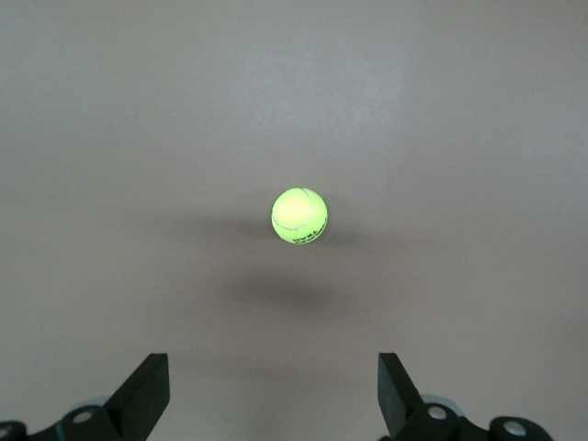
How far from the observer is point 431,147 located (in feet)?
1.426

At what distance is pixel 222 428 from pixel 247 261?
25.7 centimetres

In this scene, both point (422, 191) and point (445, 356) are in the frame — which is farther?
point (445, 356)

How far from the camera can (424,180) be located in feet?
1.451

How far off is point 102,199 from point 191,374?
266 mm

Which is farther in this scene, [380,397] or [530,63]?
[530,63]

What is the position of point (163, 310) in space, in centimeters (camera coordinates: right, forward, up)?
(-18.0, 48.0, -11.7)

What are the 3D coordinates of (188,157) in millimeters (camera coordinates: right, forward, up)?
(-134, 441, 83)

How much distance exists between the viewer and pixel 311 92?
424mm

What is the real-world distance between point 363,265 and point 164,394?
1.147 ft

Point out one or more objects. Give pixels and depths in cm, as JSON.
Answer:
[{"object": "ball", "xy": [299, 217], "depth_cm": 40.2}]

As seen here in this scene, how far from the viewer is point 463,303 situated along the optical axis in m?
0.472

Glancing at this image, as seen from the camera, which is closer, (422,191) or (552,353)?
(422,191)

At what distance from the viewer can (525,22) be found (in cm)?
40.6

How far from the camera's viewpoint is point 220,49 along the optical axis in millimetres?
416

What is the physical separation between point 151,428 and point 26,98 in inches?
18.42

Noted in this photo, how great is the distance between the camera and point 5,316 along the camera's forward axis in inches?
19.09

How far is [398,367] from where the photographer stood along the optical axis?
134 millimetres
